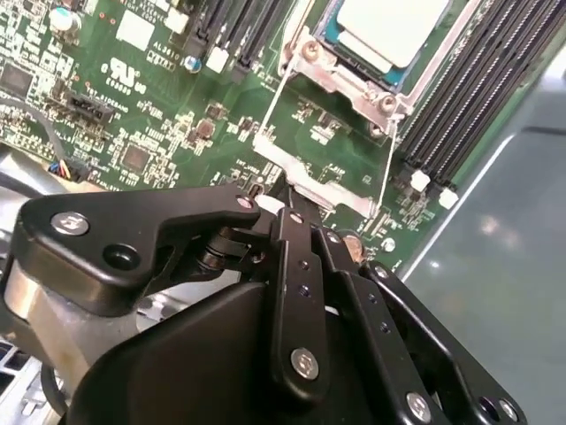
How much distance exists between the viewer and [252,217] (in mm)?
114

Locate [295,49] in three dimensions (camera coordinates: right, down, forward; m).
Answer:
(0.006, -0.075, 0.160)

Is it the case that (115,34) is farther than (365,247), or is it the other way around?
(365,247)

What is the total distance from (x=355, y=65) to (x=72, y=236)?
0.15m

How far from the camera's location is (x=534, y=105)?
18.1 centimetres

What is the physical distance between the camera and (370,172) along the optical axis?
0.627 ft

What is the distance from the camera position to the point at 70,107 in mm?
161

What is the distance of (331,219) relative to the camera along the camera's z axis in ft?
0.65

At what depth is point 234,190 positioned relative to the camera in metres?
0.12

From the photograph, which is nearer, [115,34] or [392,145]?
[115,34]

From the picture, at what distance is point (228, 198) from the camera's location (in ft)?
0.37

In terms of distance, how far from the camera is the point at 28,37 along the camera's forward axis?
0.492 ft

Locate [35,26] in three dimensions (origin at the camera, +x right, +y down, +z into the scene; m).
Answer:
(-0.106, -0.080, 0.149)

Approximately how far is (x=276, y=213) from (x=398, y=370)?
0.07 metres

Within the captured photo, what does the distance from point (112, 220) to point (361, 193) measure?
0.14 meters

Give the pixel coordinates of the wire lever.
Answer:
(273, 103)

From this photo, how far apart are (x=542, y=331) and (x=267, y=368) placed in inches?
7.33

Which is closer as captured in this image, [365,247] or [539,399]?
[365,247]
